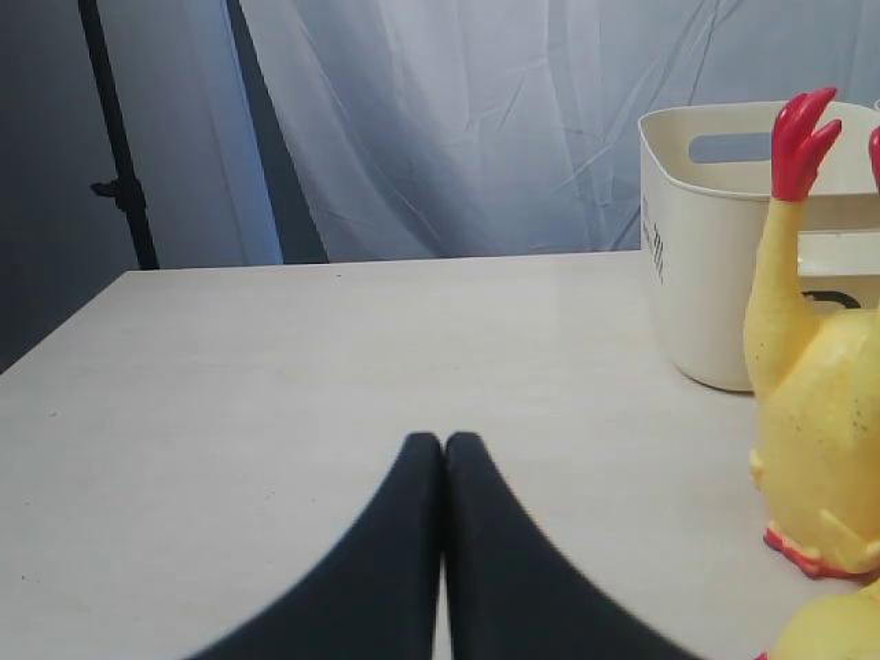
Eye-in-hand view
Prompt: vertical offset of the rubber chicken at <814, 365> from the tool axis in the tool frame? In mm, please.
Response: 56 mm down

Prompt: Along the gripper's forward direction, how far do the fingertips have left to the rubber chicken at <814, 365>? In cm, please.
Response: 16.1 cm

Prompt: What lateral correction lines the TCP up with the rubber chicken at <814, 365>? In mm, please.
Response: 158 mm to the right

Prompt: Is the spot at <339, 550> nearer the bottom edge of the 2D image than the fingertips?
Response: yes

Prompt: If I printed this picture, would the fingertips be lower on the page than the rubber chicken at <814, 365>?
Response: yes

